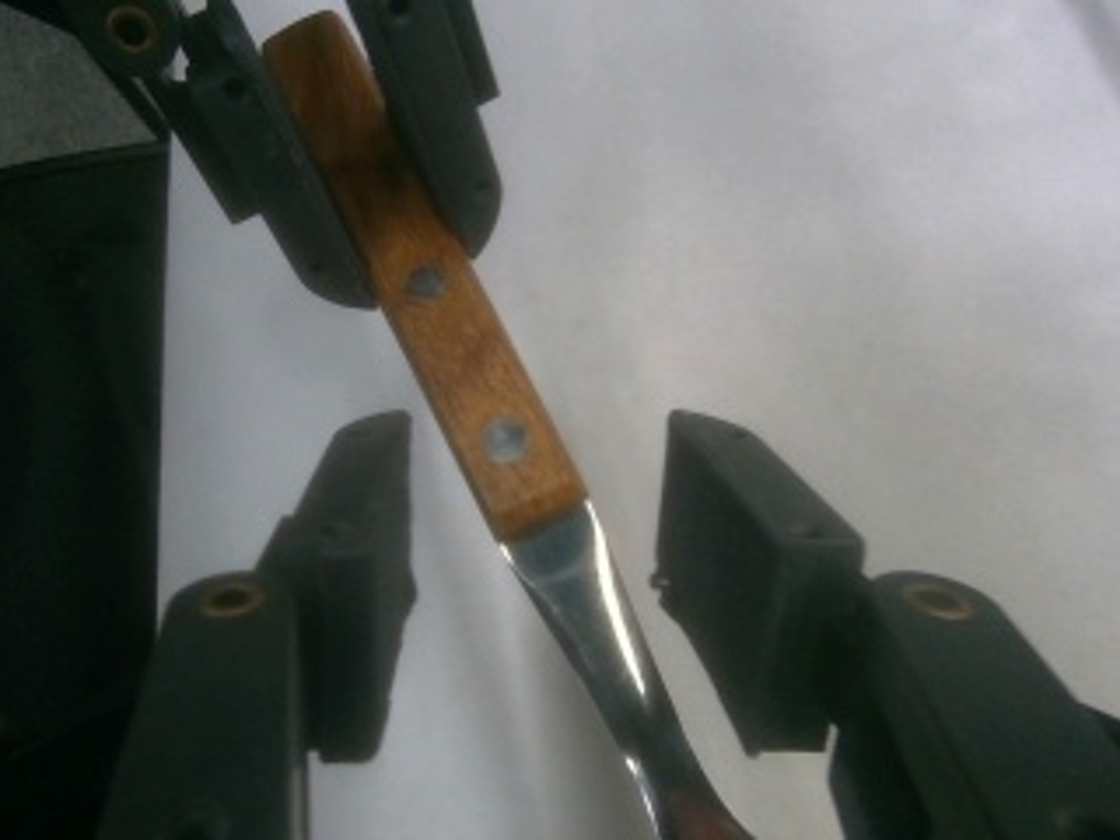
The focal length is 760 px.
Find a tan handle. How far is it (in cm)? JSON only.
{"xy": [509, 446], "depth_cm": 9.6}
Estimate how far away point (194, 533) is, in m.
0.15
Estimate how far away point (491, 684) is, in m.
0.14
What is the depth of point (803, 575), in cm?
7.0
